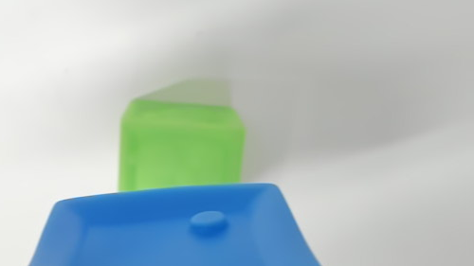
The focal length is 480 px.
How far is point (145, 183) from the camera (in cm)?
20.5
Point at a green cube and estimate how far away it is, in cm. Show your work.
Location: (175, 144)
Opposite edges: (121, 144), (242, 148)
Span in the image = √((242 - 121)² + (148 - 144)²) = 121 px
Actual span ≈ 5.1 cm
Distance = focal length × actual span / span in the image = 480 × 5.1 / 121 = 20.2 cm
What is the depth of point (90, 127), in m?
0.256
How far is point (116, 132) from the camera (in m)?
0.256
